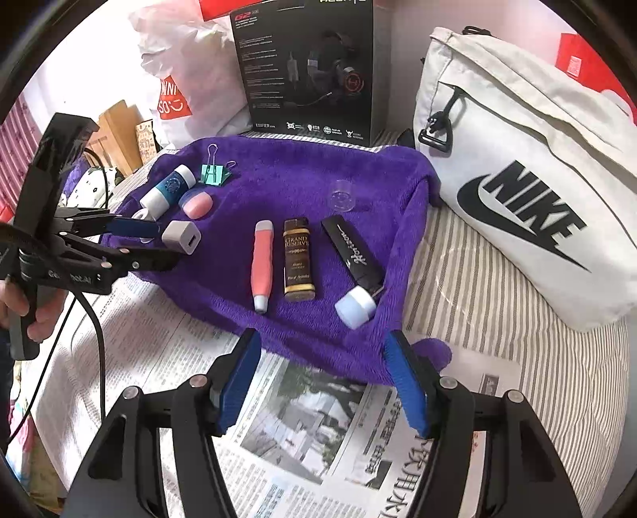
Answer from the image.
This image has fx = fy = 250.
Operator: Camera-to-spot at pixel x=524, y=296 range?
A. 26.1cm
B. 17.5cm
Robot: B
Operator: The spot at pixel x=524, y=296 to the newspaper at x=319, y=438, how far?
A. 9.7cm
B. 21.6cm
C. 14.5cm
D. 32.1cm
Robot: B
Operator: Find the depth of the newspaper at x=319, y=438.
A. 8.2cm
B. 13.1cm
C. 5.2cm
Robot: B
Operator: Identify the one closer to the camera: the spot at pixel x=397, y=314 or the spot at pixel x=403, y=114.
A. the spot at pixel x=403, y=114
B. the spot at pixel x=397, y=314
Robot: B
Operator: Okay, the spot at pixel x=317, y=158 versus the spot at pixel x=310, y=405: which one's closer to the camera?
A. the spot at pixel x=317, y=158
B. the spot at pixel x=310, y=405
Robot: B
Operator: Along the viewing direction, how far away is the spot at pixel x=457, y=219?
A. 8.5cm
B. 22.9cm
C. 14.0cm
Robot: B
